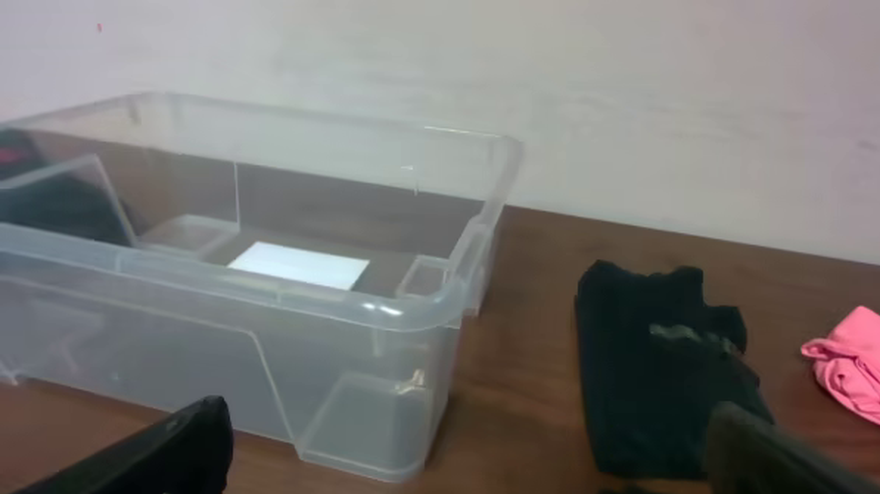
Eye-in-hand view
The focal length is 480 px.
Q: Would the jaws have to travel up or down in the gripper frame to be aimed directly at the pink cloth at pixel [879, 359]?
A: Down.
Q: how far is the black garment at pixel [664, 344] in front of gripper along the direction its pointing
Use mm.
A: 211 mm.
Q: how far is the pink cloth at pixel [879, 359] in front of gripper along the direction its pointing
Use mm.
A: 210 mm.
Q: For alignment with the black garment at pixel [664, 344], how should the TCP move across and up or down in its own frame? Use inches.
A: Right: 5.4 in / down: 4.7 in.
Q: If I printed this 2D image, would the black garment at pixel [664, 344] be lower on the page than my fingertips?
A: No.
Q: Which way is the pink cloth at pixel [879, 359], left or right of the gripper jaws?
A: Right.
